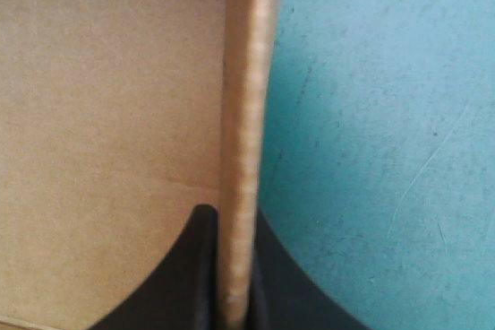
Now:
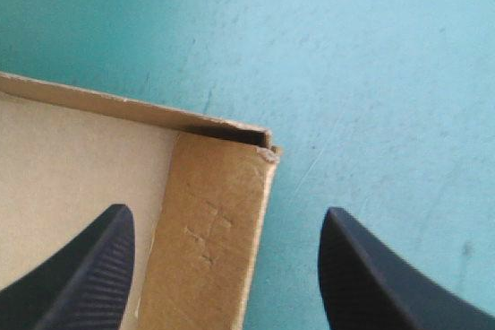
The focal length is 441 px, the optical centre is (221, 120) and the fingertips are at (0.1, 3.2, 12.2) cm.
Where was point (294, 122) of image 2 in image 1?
[412, 103]
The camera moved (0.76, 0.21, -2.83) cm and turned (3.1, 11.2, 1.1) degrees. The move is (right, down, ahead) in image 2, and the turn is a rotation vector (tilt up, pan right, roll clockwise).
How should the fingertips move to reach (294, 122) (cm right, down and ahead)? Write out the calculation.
Match in image 1: (412, 103)
Lens distortion: small, but there's too little parallax to triangulate reliably
Estimated depth ≈ 29.9 cm
Right of the camera = (x - centre x) · depth / focal length = (294 - 221) · 29.9 / 441 = 4.9 cm
Down from the camera = (y - centre y) · depth / focal length = (122 - 120) · 29.9 / 441 = 0.1 cm
Offset = (right, down, depth) - fingertips = (4.9, 0.1, 29.9) - (0.1, 3.2, 12.2) = (4.8, -3.1, 17.7) cm
Between the fingers? no
